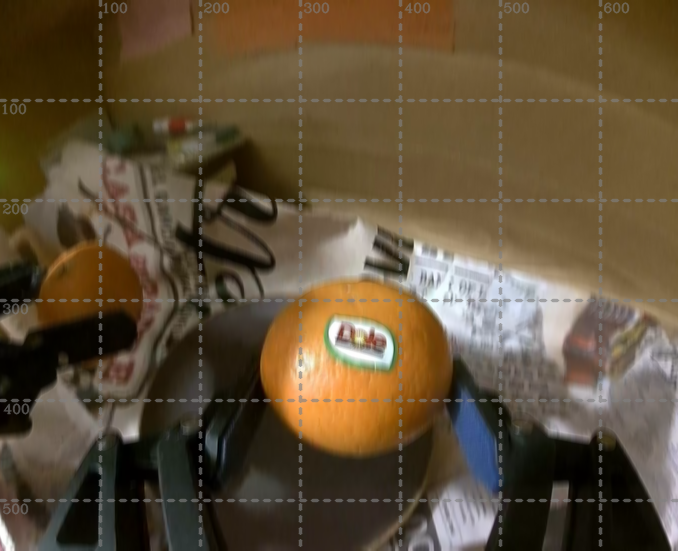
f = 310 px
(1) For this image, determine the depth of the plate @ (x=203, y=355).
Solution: 0.212 metres
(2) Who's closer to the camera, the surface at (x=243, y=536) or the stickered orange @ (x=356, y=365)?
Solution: The stickered orange @ (x=356, y=365)
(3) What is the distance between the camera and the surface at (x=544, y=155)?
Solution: 0.169 metres
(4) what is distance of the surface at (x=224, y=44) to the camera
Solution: 0.208 metres
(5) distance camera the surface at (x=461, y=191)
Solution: 0.220 metres
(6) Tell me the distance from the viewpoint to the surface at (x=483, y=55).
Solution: 0.146 metres
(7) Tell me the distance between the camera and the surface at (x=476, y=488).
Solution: 0.141 metres
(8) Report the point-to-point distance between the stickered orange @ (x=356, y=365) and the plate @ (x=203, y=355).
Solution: 0.174 metres
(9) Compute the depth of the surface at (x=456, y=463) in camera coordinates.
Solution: 0.156 metres
